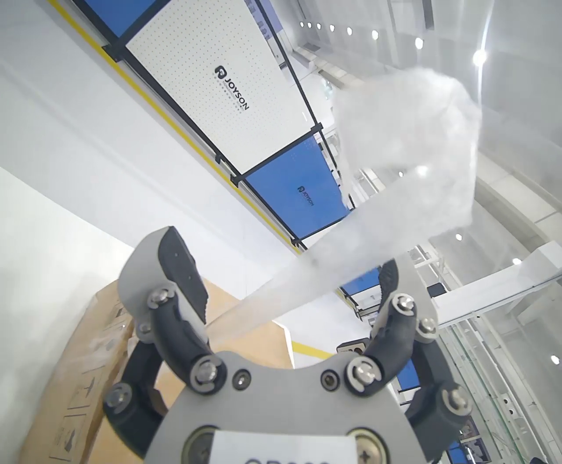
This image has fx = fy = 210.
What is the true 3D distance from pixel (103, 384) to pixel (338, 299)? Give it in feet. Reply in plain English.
Straight-line distance, pixel (103, 384) to pixel (338, 299): 16.1 ft.
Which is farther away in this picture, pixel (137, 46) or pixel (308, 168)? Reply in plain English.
Of pixel (137, 46) and pixel (308, 168), the one with the larger depth is pixel (308, 168).
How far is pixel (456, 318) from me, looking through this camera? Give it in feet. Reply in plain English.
The z-distance from the camera to pixel (456, 318) is 20.2 ft.
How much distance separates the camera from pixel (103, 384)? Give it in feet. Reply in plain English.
The image puts pixel (103, 384) at a depth of 0.5 ft.
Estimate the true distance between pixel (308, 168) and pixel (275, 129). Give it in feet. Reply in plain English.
distance from pixel (308, 168) to pixel (275, 129) is roughly 2.1 ft
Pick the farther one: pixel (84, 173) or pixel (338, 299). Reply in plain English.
In this photo, of pixel (84, 173) and pixel (338, 299), the more distant one is pixel (338, 299).
